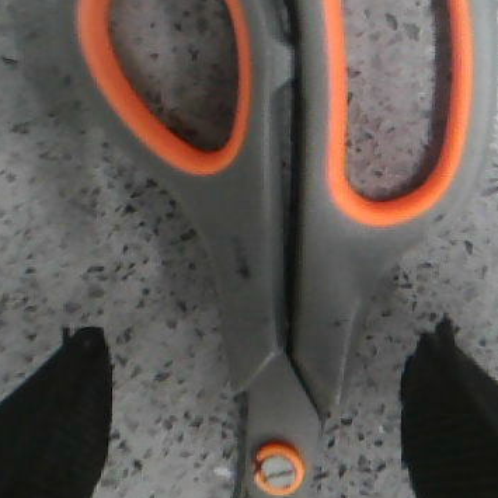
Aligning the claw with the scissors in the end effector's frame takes 0.3 in right and 0.3 in up.
